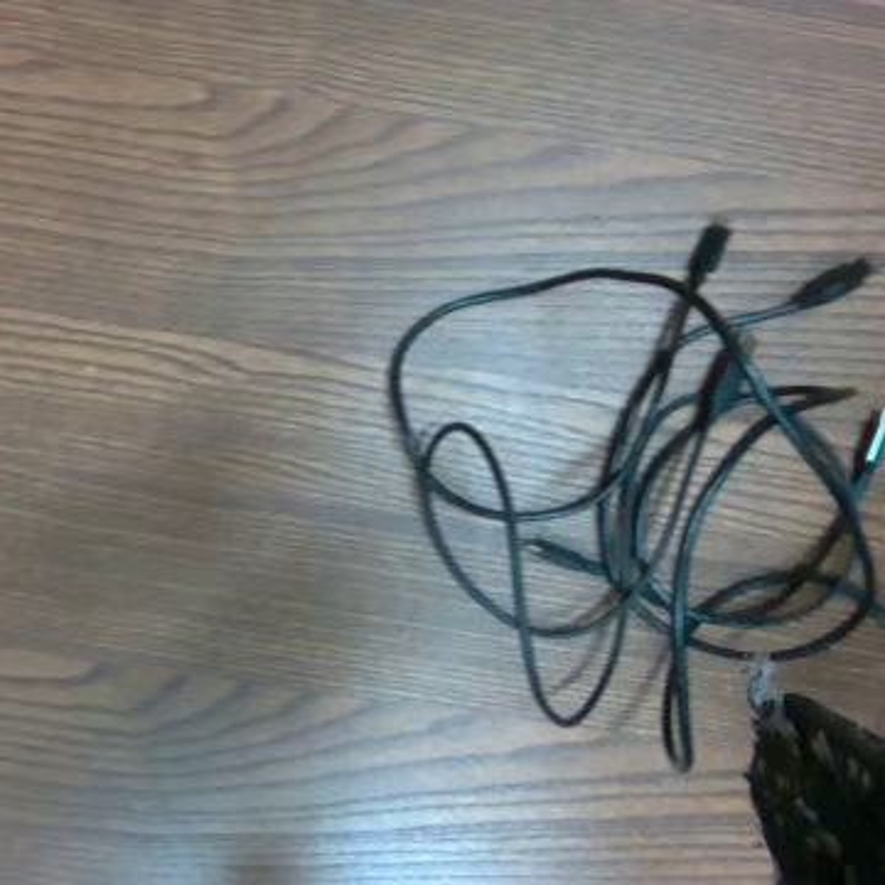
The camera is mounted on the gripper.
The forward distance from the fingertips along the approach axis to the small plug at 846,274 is 32 cm.
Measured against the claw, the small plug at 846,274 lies right.
